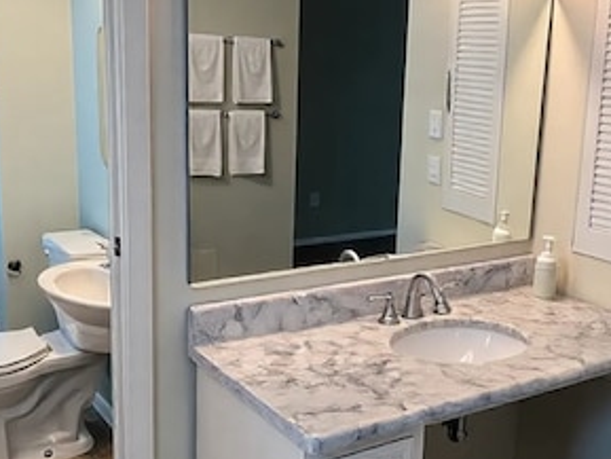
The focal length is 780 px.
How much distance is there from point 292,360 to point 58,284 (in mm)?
1436

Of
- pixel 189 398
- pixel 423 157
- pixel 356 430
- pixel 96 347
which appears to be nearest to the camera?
pixel 356 430

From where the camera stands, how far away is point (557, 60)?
8.07 ft

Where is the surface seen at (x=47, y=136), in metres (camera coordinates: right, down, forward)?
(-1.14, -0.41, 3.53)

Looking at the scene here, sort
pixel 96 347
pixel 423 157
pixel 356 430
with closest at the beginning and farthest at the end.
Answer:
pixel 356 430
pixel 423 157
pixel 96 347

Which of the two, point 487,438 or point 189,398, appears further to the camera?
point 487,438

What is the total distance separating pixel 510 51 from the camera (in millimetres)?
2448

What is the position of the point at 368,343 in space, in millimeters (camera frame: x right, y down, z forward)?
(170, 301, 2048)

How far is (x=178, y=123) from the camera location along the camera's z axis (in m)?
1.90

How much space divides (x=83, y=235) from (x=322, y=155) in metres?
1.60

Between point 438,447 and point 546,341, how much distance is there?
68 cm

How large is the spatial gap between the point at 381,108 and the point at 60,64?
1776mm

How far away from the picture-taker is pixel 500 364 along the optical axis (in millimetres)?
1925

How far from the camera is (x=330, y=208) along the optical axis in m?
2.25

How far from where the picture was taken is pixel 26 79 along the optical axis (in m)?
3.44

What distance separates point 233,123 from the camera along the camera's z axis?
6.71 ft

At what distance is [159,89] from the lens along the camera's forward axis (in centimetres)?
186

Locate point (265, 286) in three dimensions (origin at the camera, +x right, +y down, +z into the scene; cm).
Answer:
(-10, 15, 210)

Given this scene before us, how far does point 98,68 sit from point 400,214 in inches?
60.5

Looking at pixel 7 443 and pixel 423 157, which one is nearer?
pixel 423 157

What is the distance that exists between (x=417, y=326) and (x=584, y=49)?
1014 mm

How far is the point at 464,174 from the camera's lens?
248 cm
